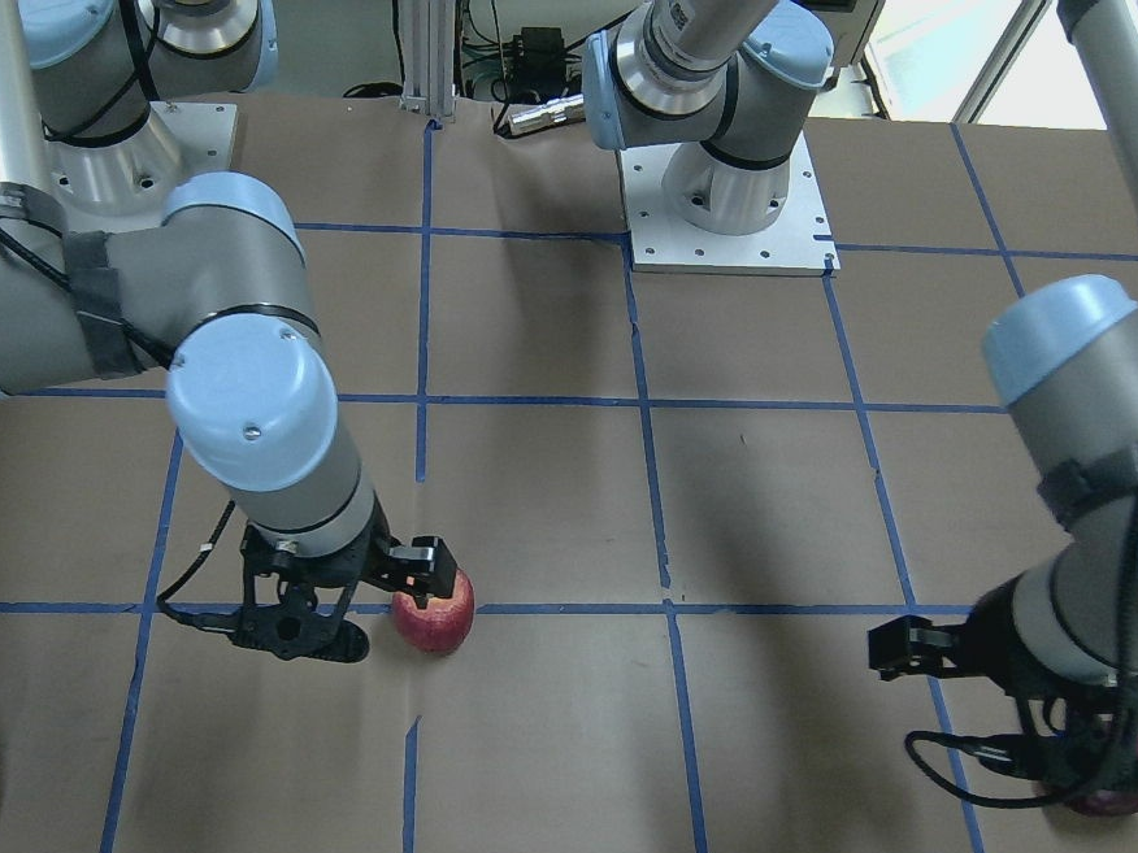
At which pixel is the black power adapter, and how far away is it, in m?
(534, 59), 2.236 m
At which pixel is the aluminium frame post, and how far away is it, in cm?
(426, 26), 109.0 cm
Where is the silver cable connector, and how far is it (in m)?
(530, 118), 1.175 m
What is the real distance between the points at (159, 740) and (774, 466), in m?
0.654
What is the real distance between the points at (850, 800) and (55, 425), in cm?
84.7
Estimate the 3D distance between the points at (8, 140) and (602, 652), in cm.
61.1
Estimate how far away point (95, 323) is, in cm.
47.2
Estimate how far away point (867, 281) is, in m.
1.090
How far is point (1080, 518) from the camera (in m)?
0.444
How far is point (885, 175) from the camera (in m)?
1.174
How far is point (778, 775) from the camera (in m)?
0.795
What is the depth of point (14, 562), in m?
0.861
